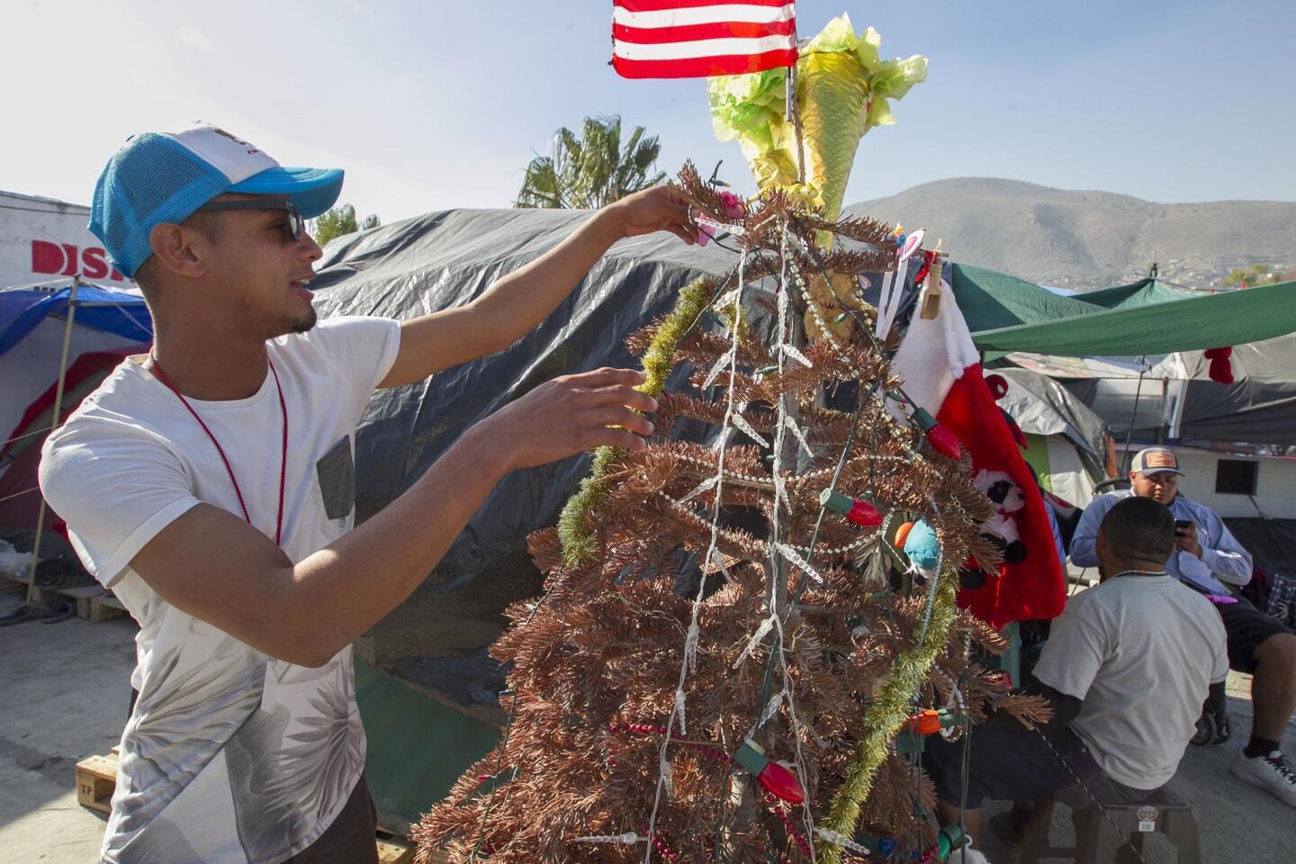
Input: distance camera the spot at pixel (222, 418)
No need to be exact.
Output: Approx. 39 inches.
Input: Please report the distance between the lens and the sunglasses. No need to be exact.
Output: Approx. 40 inches.
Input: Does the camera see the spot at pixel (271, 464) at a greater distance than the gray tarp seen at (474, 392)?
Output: Nope.
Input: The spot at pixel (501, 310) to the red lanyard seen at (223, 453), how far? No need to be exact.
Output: Approx. 18 inches.
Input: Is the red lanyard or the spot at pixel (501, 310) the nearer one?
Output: The red lanyard.
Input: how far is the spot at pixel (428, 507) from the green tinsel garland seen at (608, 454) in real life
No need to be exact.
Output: Approx. 13 inches.
